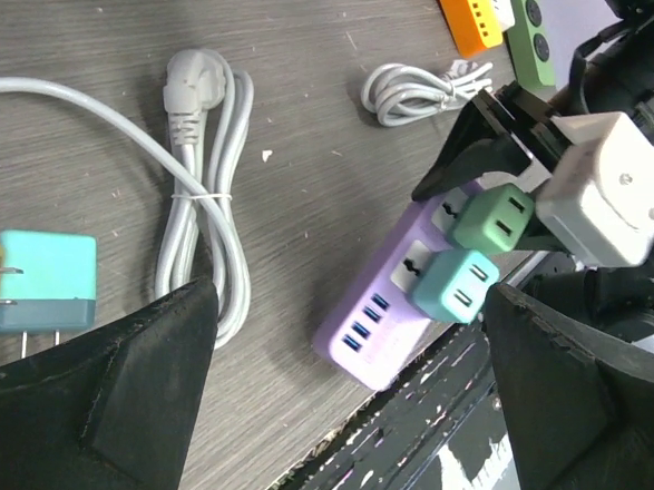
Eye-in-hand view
> Would cropping away the right half of this picture keep the plug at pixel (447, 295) in view?
no
> Suppose the image is cut down the middle and the two halves trade places. Would the plug then sit in the right-hand half?
no
